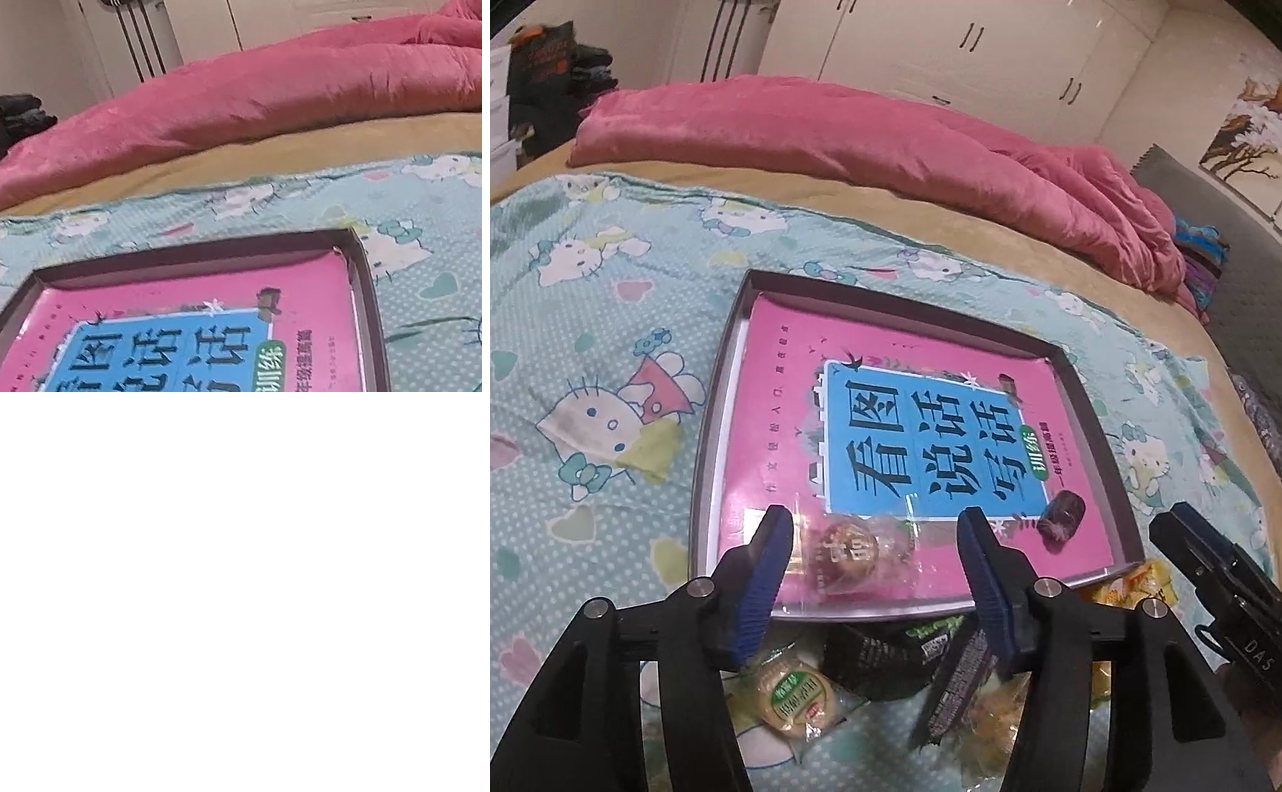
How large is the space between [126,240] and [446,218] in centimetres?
32.8

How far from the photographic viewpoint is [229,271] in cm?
32.5

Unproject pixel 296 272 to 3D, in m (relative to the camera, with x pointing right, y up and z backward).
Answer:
(0.042, -0.058, -0.302)

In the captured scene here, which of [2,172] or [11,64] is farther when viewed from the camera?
[11,64]

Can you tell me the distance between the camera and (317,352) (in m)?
0.228

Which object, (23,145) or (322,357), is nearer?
(322,357)

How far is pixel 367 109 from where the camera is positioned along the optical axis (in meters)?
0.627

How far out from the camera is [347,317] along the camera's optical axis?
0.246m

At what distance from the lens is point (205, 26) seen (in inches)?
98.14

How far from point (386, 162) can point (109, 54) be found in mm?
3274

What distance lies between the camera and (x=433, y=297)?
0.248 metres

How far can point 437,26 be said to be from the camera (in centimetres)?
85.0

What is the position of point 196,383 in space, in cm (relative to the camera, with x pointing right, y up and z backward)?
(-2.7, -11.4, -22.6)

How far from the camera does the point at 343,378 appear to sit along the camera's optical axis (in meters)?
0.206

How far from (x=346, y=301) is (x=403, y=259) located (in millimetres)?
69

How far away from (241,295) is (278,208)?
138 mm

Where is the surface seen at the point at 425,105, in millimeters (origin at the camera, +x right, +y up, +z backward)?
(305, 169, -620)

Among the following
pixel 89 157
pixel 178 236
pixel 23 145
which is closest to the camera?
pixel 178 236

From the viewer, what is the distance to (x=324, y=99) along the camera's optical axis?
625 mm

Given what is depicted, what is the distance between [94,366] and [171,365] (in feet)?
0.208

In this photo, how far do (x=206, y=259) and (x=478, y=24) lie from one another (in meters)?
0.836

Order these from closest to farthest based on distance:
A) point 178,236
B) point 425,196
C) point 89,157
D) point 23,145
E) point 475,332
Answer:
point 475,332
point 425,196
point 178,236
point 89,157
point 23,145

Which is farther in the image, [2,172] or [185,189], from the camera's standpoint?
[2,172]
